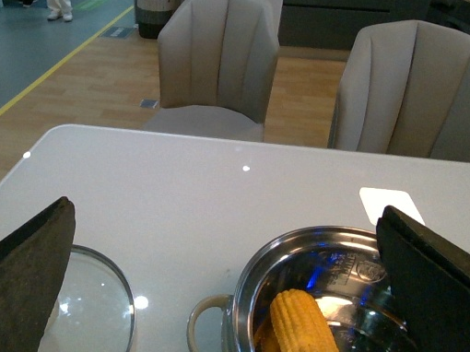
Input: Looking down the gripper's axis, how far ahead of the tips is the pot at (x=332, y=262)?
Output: around 18.2 centimetres
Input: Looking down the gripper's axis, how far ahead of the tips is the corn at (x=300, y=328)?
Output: around 11.9 centimetres
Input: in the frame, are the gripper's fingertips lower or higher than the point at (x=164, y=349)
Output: higher
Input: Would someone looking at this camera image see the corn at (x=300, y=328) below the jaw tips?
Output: yes
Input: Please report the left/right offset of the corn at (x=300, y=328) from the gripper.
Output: 8.9 centimetres right
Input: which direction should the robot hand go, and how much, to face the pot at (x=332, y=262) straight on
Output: 13.5 centimetres right and 22.9 centimetres down
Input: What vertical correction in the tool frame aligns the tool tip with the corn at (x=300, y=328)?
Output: 24.2 centimetres down
